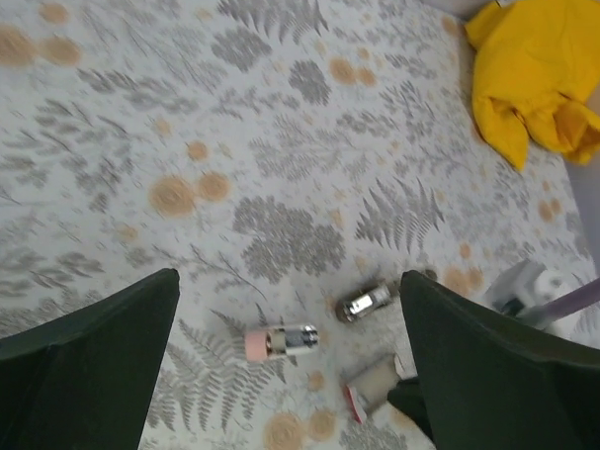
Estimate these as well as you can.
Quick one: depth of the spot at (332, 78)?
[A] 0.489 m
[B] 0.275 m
[A]
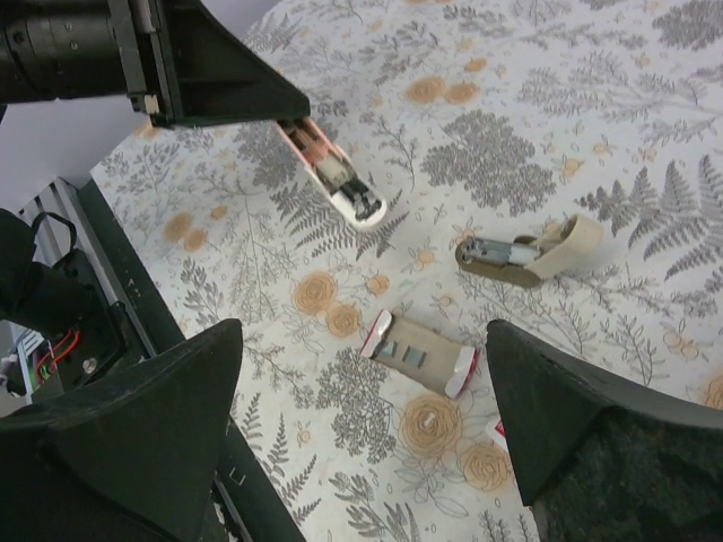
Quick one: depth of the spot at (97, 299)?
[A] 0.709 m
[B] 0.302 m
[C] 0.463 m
[C]
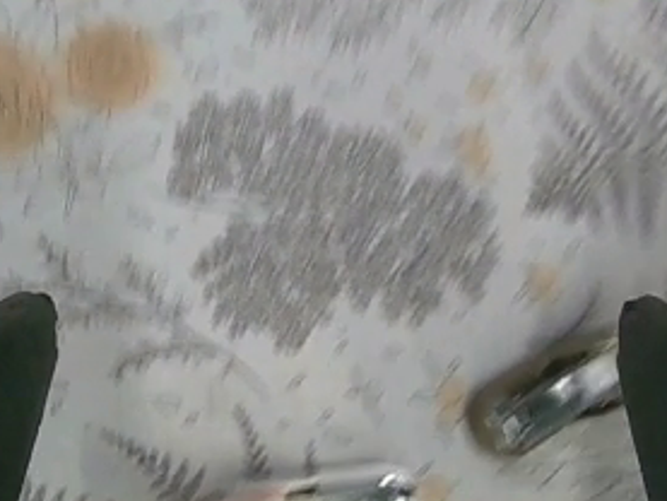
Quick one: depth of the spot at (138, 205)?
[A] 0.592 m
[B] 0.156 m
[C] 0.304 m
[C]
